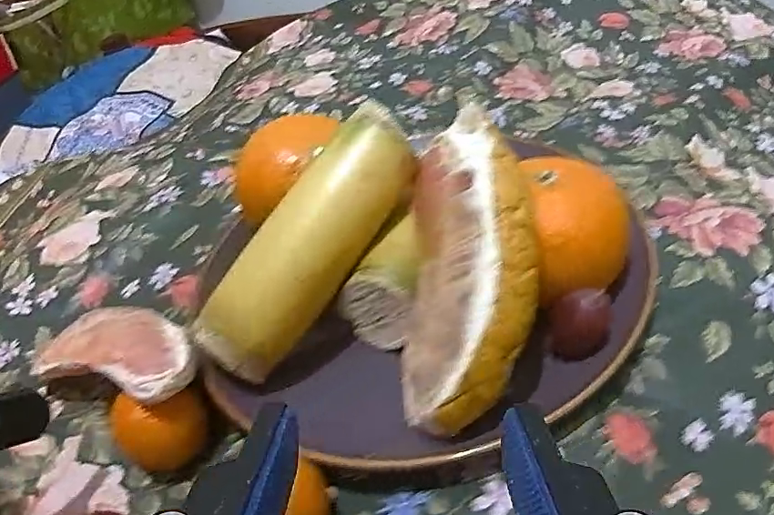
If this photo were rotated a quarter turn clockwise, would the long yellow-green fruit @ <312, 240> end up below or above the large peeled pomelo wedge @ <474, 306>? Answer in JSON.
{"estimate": "above"}

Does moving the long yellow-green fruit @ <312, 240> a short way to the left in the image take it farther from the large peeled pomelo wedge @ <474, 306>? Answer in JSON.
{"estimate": "yes"}

